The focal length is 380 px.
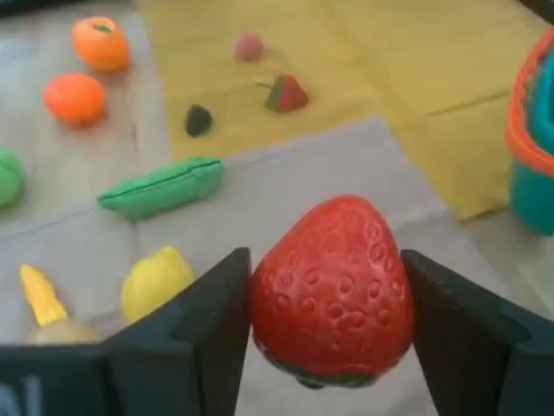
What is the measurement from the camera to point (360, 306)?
0.085 metres

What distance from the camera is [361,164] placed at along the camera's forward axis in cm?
32.0

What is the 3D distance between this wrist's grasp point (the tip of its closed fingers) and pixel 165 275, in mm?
153

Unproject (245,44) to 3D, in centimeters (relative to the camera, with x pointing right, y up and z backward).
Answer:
(-3.4, 17.5, -40.4)

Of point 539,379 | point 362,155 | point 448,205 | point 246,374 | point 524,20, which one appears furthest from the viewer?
point 524,20

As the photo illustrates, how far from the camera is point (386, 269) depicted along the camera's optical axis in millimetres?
89

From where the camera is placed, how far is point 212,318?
67 mm

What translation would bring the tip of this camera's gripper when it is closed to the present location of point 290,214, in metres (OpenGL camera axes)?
(-0.005, 0.013, -0.188)

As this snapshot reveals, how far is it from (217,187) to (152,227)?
0.060m

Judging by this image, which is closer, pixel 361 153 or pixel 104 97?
pixel 361 153

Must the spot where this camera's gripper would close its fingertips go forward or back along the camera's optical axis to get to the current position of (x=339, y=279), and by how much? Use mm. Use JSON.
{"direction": "back", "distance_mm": 21}

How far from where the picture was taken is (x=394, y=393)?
21.9cm

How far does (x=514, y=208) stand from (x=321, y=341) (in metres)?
0.257

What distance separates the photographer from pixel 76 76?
1.186ft

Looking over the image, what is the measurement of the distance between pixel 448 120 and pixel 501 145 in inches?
2.00

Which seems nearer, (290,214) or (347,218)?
(347,218)

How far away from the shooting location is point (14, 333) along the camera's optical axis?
261 millimetres

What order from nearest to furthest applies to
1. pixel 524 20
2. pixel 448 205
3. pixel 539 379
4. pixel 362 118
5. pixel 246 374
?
pixel 539 379, pixel 246 374, pixel 448 205, pixel 362 118, pixel 524 20

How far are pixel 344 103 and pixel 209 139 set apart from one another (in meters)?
0.134

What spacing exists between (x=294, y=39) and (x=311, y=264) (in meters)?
0.397

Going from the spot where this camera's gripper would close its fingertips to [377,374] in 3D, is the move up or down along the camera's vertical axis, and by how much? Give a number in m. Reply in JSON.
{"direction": "down", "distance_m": 0.021}

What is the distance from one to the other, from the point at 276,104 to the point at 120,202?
0.547 ft

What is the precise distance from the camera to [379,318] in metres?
0.084

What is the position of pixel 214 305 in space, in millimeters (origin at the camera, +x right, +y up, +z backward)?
(-12, -18, -71)

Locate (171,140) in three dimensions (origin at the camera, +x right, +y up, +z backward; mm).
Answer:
(-97, 63, -354)

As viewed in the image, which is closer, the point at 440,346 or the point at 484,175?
the point at 440,346

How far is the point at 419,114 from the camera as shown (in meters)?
0.348
